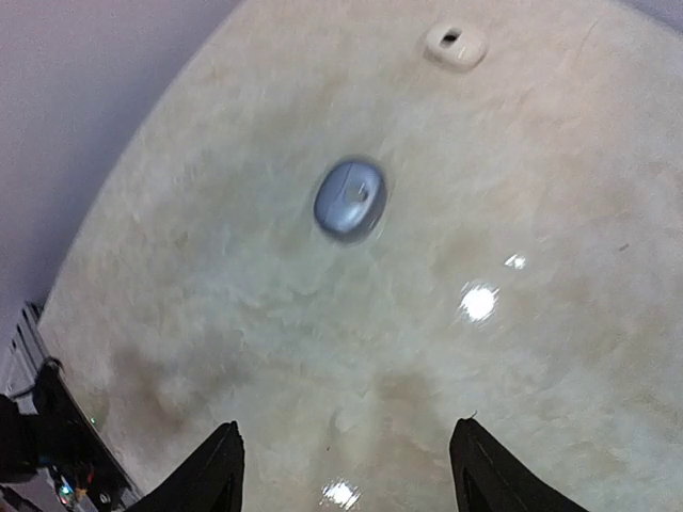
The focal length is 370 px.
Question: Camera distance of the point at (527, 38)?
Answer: About 10.8 inches from the camera.

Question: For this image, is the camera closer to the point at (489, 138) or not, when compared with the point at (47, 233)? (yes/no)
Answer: yes

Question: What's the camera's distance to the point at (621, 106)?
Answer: Estimated at 9.3 inches.

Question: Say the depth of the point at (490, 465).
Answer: Estimated at 2.6 inches.

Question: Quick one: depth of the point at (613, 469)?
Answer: I'd estimate 7.0 inches.

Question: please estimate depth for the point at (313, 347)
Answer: About 10.3 inches.

